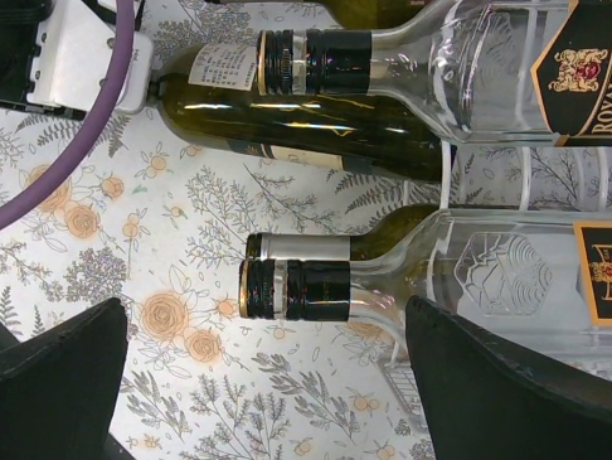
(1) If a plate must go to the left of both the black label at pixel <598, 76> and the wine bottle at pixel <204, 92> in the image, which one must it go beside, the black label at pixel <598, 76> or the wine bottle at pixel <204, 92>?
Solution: the wine bottle
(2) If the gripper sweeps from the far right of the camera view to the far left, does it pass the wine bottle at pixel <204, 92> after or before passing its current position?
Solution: after
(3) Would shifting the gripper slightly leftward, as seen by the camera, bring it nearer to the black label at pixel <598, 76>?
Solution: no
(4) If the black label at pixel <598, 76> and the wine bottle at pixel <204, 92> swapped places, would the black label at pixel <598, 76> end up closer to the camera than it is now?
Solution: no
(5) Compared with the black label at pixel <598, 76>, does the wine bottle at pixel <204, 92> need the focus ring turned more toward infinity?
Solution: yes
